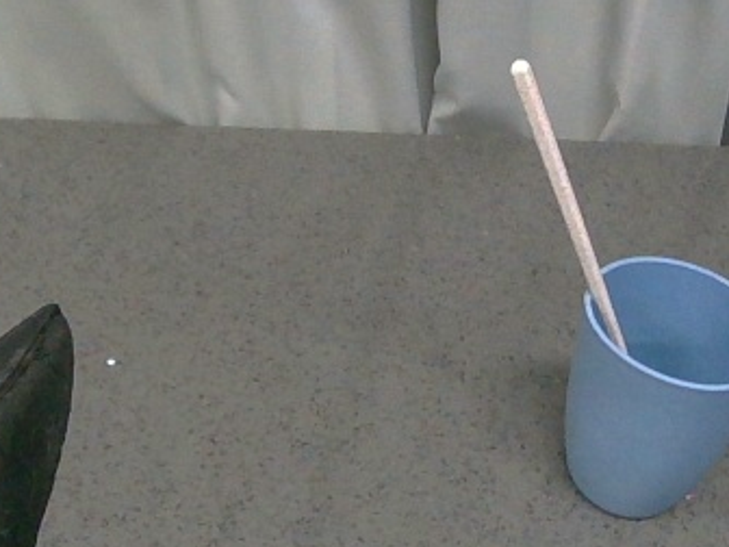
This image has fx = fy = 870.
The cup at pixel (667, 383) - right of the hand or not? yes
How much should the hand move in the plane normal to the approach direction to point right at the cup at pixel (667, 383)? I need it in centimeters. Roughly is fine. 11 cm right, 16 cm down
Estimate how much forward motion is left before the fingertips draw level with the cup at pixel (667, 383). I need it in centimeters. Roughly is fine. 16 cm
